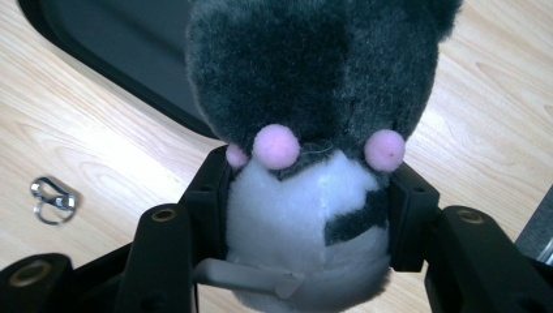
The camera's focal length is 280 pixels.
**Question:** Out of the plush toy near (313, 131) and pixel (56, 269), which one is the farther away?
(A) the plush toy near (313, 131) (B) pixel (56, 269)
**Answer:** A

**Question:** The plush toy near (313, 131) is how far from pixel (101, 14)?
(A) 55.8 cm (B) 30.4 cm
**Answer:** B

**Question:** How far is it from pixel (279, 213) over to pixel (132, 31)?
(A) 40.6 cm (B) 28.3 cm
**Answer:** B

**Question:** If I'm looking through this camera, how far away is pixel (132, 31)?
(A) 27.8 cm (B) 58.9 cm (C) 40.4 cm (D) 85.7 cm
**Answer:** A

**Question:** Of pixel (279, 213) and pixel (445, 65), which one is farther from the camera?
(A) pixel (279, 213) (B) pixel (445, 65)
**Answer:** B

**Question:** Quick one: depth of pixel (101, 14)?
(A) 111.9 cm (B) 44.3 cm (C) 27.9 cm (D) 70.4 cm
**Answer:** C

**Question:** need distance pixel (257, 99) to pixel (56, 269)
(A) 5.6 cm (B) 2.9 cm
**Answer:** A

